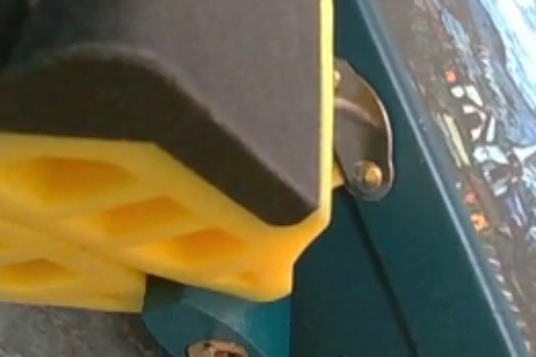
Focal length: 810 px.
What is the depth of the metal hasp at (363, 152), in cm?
12.8
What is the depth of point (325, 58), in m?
0.085
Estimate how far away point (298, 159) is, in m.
0.066
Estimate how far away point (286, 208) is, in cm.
6.6
